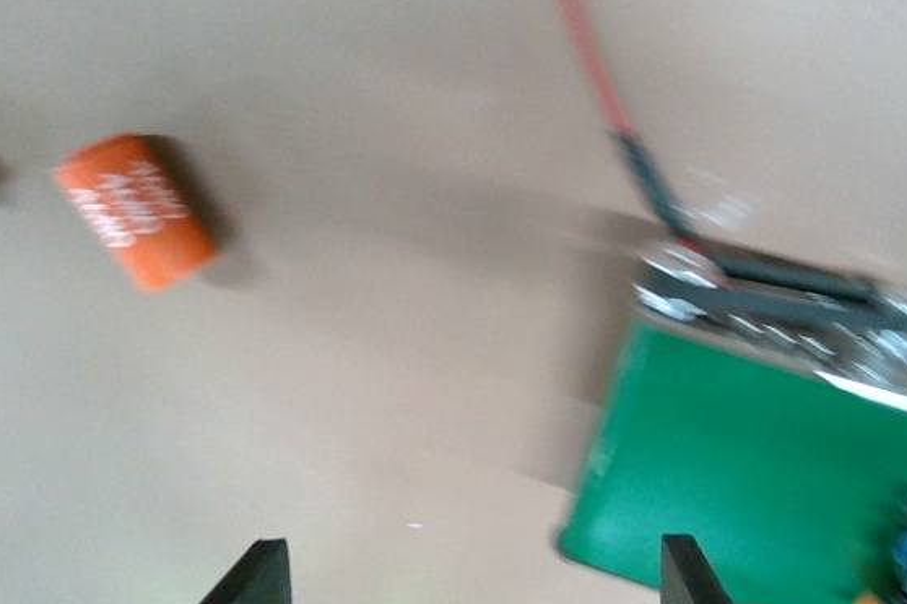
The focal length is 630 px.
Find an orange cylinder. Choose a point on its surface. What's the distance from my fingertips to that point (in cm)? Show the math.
Where the fingertips would meet: pixel (479, 550), depth ≈ 16.4 cm
Orange cylinder: pixel (117, 184), depth ≈ 33.1 cm
Forward = object depth − fingertip depth = 33.1 − 16.4 = 16.7 cm
Right of the fingertips ≈ -20.2 cm
Down from the fingertips ≈ -13.0 cm
Total distance = √(forward² + right² + down²) = √(16.7² + (-20.2)² + (-13.0)²) = 29.3 cm
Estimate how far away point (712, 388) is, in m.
0.267
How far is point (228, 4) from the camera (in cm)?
30.7
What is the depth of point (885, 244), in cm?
28.7
